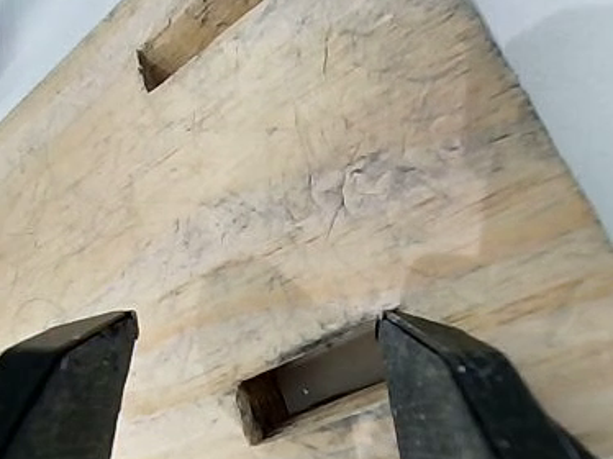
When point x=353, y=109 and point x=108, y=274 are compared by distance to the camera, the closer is point x=353, y=109.
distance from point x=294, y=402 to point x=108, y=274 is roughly 2.4 in
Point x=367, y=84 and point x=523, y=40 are 1.5 in apart.
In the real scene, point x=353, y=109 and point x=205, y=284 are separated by 2.0 in, point to point.
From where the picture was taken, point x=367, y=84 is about 4.3 in away.
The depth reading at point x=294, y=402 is 4.4 in.
